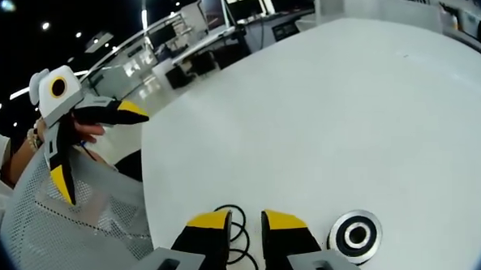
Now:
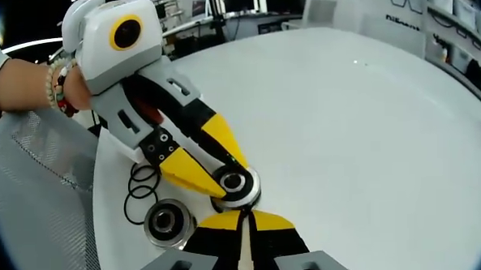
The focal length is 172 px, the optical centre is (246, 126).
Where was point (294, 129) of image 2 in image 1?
[380, 149]
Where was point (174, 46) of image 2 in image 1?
[191, 63]
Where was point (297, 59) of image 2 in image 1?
[342, 61]
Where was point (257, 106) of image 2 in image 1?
[333, 127]
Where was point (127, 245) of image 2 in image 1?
out of view
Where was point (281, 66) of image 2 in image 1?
[332, 72]
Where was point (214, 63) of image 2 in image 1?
[254, 78]
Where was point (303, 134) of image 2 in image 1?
[390, 153]
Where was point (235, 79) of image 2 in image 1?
[291, 95]
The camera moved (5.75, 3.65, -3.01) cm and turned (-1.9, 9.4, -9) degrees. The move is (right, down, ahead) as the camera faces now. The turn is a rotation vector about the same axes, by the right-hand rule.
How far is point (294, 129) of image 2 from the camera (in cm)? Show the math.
In image 1: (380, 149)
Lens distortion: too large to triangulate
Estimated depth ≈ 19.3 cm
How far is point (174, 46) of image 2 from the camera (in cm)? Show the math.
In image 1: (191, 63)
Lens distortion: too large to triangulate
Estimated depth ≈ 322.5 cm
